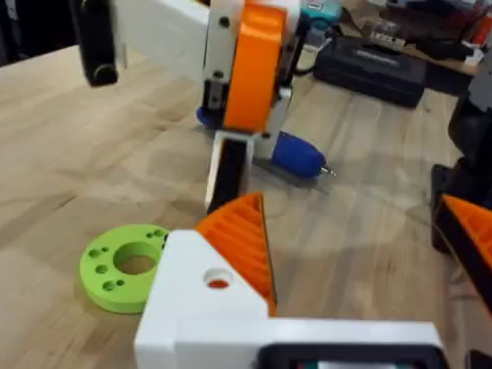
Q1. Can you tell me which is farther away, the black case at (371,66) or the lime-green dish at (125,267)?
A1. The farther one is the black case.

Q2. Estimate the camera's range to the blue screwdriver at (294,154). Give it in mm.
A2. The camera is 455 mm from the blue screwdriver at (294,154).

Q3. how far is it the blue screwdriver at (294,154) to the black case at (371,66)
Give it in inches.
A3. Best guess: 14.2 in.

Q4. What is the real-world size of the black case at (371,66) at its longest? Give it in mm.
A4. Roughly 209 mm at its longest.

